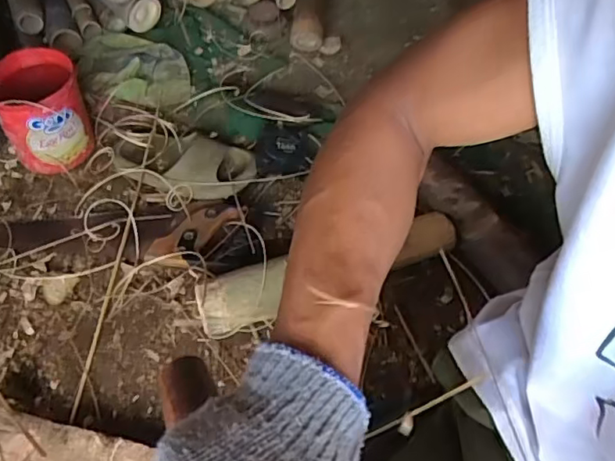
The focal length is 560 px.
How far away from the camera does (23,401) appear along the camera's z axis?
705 millimetres

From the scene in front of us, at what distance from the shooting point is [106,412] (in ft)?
2.330

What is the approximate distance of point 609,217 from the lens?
0.299m

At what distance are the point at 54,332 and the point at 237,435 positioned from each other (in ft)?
1.899

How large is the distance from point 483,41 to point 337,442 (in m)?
0.226

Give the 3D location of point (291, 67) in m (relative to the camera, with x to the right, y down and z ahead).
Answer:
(-0.033, -0.313, 1.052)

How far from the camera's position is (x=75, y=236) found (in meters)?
0.818

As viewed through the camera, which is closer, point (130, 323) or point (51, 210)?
point (130, 323)

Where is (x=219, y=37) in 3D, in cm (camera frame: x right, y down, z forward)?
(-17.4, -38.1, 106.9)

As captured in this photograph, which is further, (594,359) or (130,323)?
(130,323)

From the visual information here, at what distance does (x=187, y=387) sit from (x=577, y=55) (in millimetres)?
290

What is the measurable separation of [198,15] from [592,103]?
0.957 meters

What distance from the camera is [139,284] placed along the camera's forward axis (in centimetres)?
79.4

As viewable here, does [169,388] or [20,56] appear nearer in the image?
[169,388]

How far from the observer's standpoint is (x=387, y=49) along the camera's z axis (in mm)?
1087

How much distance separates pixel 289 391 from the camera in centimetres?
29.2

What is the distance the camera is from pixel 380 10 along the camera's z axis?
1175 mm

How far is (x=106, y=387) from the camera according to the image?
72.3 cm

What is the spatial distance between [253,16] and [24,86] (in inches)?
17.29

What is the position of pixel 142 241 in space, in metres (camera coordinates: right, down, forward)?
(-0.245, 0.014, 0.813)

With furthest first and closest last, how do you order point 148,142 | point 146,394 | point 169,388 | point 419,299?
point 148,142 > point 419,299 > point 146,394 > point 169,388

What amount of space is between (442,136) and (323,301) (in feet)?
0.451

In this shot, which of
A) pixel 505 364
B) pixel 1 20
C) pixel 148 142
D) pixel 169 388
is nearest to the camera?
pixel 169 388
